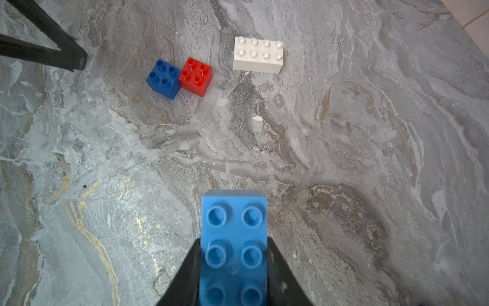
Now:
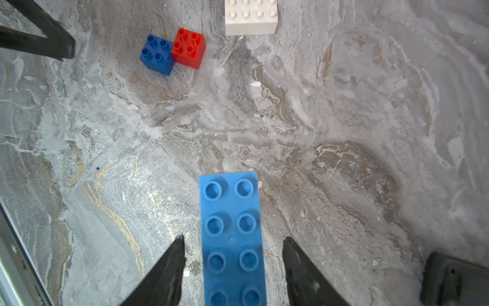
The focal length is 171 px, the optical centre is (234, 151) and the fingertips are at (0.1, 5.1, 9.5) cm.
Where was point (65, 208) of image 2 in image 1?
[40, 227]
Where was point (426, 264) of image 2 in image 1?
out of view
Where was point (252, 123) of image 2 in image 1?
[250, 155]
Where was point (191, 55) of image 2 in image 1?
[198, 84]
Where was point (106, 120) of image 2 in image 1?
[101, 136]
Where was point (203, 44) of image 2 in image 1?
[210, 75]
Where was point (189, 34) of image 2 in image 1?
[198, 64]
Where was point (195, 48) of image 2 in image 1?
[203, 78]
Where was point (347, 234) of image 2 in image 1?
[337, 280]
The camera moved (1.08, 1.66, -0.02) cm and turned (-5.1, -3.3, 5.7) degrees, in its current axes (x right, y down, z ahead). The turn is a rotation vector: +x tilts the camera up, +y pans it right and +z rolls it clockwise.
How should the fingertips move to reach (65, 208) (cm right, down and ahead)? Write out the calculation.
Match in image 1: (40, 227)
Lens distortion: small
Corrected for the turn = (40, 227) rotated by (5.1, 3.3, -5.7) degrees = (74, 222)
Parallax in y = 222 - 208 = 14 px
Pixels from centre = 222 - 151 = 71 px
Depth = (focal length * move down - pixels from centre * move ahead) / parallax = (171 * 1.66 - 71 * (-0.02)) / 14 = (283.86 - (-1.42)) / 14 = 285.28 / 14 = 20.4 cm
Right of the camera ≈ -20.2 cm
Down from the camera ≈ 6.4 cm
From the fingertips = (right, down, depth) - fingertips = (-20.2, 6.4, 20.4) - (0.1, 5.1, 9.5) = (-20.3, 1.3, 10.9) cm
Between the fingers? no
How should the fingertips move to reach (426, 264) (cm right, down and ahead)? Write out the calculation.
Match in image 1: out of view, so can't triangulate
Depth ≈ 19.6 cm
Right of the camera ≈ 22.0 cm
Down from the camera ≈ 12.1 cm
From the fingertips = (right, down, depth) - fingertips = (22.0, 12.1, 19.6) - (0.1, 5.1, 9.5) = (21.9, 7.0, 10.1) cm
Between the fingers? no
